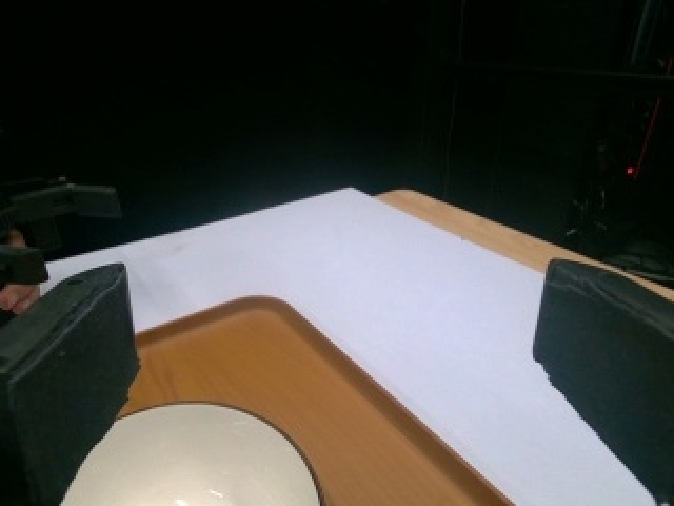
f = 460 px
viewer distance to point x=443, y=445	24.6 centimetres
depth to point x=24, y=195	33.4 centimetres
point x=154, y=258 depth value	46.0 centimetres
point x=474, y=251 distance from lens	47.7 centimetres
point x=637, y=336 camera depth	7.5 centimetres
farther object (point x=66, y=422 | point x=569, y=456)	point x=569, y=456
